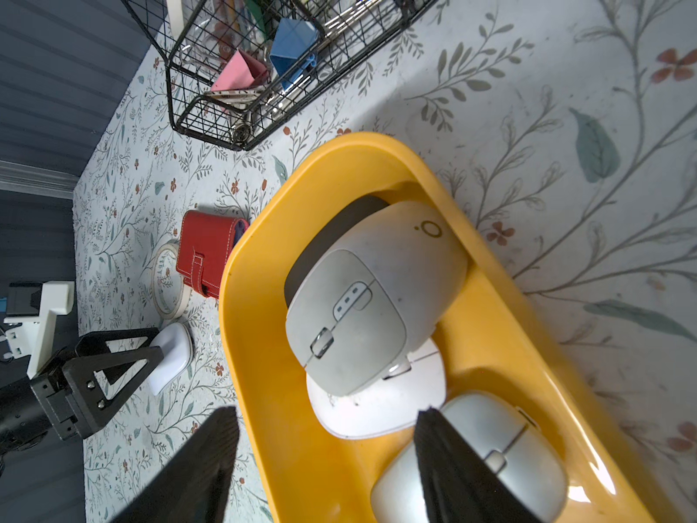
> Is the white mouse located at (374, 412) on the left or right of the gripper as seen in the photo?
right
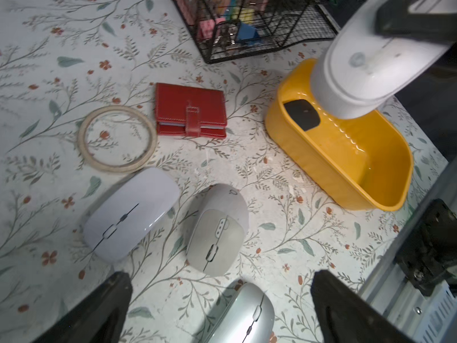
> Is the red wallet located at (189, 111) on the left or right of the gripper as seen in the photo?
left
